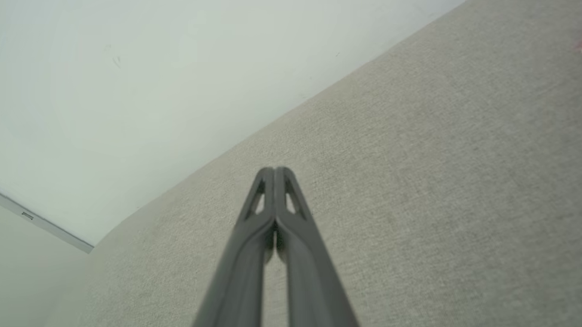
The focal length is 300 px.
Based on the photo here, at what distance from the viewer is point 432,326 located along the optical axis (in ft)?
0.547

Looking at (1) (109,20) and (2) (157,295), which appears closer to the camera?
(2) (157,295)

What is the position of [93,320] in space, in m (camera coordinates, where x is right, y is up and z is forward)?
(-0.282, -0.225, 0.394)

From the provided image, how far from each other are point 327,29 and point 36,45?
621mm

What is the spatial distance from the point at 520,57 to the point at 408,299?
22.1 centimetres

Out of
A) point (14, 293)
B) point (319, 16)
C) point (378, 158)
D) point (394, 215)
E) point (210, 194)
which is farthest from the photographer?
point (14, 293)

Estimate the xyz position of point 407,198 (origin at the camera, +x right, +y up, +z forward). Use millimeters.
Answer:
(87, -26, 224)

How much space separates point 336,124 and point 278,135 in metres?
0.108

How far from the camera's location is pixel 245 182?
1.271 ft

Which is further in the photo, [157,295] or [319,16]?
[319,16]

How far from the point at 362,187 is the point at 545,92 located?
0.148 metres

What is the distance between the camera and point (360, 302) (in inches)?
7.73

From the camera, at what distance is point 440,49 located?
32.9 centimetres

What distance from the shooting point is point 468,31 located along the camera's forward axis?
12.57 inches

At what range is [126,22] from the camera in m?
0.552

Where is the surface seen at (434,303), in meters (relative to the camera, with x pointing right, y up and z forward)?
(0.083, -0.081, 0.173)

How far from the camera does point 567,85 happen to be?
0.682ft

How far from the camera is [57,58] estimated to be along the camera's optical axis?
1.956ft

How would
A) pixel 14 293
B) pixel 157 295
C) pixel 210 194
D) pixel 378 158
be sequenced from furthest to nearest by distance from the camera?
pixel 14 293 > pixel 210 194 > pixel 157 295 > pixel 378 158

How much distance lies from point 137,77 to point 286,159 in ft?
1.519

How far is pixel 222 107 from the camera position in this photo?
2.176 feet

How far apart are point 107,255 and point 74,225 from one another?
0.560 meters

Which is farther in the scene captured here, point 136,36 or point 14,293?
point 14,293
